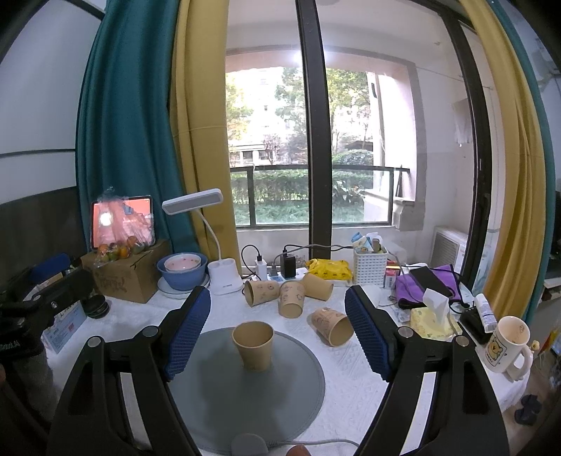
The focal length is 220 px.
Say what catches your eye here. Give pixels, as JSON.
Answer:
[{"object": "white cartoon mug", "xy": [505, 346]}]

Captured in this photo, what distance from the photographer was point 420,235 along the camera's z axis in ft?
6.163

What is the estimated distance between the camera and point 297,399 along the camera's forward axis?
267mm

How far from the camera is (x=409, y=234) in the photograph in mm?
1908

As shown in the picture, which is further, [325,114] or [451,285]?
[325,114]

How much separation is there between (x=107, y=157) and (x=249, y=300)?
0.744 meters

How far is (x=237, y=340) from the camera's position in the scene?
1.088ft

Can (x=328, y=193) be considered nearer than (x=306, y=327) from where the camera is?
No

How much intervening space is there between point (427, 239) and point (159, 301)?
2.337 meters

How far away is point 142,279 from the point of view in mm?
509

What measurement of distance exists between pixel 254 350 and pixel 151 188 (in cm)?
64.4

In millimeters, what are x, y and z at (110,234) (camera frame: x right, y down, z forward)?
(-535, 15, 531)

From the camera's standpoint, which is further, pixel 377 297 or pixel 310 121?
pixel 310 121

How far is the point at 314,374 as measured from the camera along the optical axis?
0.315 m

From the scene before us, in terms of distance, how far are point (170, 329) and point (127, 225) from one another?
2.145 ft

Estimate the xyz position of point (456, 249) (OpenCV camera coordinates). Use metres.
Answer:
(1.684, 0.189, 1.516)

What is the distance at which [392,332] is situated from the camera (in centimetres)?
7.4

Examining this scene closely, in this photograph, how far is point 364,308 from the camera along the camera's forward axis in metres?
0.092
